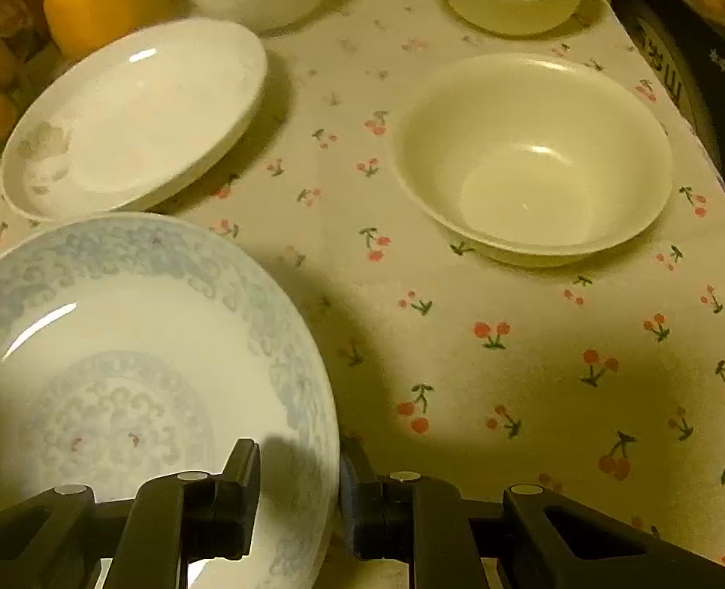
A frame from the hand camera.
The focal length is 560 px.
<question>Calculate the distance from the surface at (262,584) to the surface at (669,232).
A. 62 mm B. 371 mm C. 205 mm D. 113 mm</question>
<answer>C</answer>
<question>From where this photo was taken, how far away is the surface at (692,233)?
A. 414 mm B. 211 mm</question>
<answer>B</answer>
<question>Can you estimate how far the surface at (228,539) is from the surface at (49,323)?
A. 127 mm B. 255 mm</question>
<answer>A</answer>
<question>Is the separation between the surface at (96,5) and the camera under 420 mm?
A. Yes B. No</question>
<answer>A</answer>
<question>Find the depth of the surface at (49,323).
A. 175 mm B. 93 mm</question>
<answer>A</answer>
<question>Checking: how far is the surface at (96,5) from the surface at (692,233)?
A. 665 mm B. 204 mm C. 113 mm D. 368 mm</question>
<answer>D</answer>
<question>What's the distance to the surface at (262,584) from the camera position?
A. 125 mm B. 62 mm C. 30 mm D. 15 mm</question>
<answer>A</answer>
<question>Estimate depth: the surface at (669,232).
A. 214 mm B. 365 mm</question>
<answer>A</answer>
